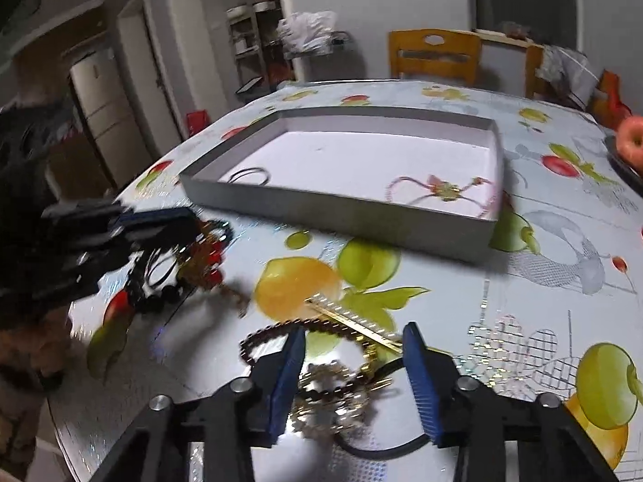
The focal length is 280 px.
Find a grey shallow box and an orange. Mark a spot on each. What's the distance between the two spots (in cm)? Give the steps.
Grey shallow box: at (437, 232), depth ≈ 16.3 cm
Orange: at (292, 279), depth ≈ 18.0 cm
Gap across the image ≈ 9.4 cm
Depth gap = 18.0 − 16.3 = 1.7 cm
Distance = √(gap across the image² + depth gap²) = √(9.4² + 1.7²) = 9.6 cm
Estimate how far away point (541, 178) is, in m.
0.236
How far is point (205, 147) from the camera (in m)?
0.405
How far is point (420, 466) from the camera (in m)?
0.096
